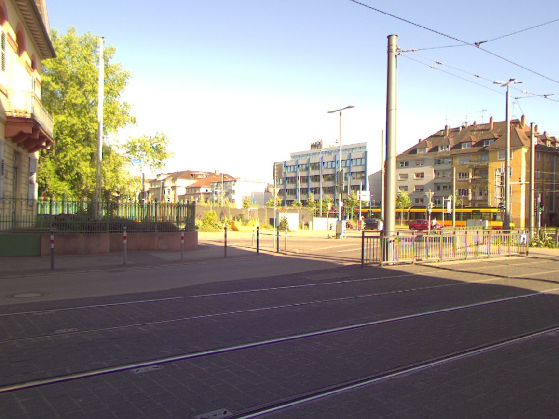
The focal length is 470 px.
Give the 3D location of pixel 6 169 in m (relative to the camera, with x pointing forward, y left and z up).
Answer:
(16.50, 9.83, 1.36)

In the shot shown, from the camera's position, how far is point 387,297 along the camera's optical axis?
7.90 m

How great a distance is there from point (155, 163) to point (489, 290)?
2202 inches

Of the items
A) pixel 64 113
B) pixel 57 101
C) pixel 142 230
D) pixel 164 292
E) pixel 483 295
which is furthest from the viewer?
pixel 57 101

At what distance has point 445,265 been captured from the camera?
13.2 metres

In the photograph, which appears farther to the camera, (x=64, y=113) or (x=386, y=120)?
(x=64, y=113)

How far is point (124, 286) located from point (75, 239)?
7.20 meters

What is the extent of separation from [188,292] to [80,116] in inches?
1857

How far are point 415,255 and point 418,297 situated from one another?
8.23m

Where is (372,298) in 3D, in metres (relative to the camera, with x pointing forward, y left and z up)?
(7.88, -1.50, -1.40)

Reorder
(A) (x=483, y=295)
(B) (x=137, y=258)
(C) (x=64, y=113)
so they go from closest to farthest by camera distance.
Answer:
(A) (x=483, y=295) → (B) (x=137, y=258) → (C) (x=64, y=113)

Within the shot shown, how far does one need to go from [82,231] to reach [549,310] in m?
13.1

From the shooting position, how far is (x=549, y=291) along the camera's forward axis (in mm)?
9097

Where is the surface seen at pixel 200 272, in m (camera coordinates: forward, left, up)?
(11.34, 1.91, -1.45)

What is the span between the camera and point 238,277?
9.87 m

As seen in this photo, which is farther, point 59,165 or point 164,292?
point 59,165

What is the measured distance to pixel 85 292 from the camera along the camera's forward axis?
305 inches

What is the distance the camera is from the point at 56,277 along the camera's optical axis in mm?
10227

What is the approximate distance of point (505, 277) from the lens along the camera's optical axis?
1075 cm

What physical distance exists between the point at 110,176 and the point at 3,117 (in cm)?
4320

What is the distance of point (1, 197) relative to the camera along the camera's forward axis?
16.0 m

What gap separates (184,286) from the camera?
866 centimetres

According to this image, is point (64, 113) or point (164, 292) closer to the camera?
point (164, 292)
